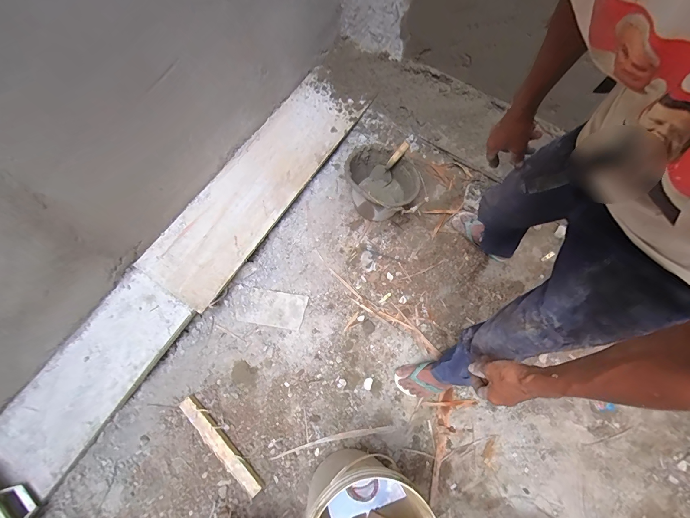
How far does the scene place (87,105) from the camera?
0.789 m

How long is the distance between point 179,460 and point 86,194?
3.141 feet

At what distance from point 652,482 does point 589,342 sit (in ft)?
3.245

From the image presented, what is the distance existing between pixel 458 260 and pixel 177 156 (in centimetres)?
121.8

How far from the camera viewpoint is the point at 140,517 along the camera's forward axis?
103.6 centimetres

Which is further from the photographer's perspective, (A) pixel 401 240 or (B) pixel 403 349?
(A) pixel 401 240

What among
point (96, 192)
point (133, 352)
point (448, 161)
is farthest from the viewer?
point (448, 161)

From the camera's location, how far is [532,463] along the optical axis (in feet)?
3.273

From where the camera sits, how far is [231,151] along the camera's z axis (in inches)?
55.68

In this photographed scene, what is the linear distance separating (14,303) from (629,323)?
1.560 metres

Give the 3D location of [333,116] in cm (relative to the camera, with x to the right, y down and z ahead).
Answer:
(-5.7, -70.8, 151.2)

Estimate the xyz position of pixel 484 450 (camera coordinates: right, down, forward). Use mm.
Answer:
(467, 642, 1019)

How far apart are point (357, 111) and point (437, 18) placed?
0.483m

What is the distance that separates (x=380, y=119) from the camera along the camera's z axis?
5.005 ft

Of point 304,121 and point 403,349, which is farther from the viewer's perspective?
point 304,121

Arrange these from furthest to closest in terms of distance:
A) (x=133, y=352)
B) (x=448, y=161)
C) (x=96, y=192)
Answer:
(x=448, y=161), (x=133, y=352), (x=96, y=192)

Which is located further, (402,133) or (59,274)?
(402,133)

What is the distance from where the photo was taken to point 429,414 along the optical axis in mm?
1079

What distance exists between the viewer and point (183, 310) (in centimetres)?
118.6

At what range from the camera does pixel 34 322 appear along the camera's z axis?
1.040 m

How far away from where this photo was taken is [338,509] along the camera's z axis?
90.1 centimetres

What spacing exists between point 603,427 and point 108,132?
1.809 m

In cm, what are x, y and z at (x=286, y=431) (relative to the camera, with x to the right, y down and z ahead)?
(-21.2, 62.7, 110.7)
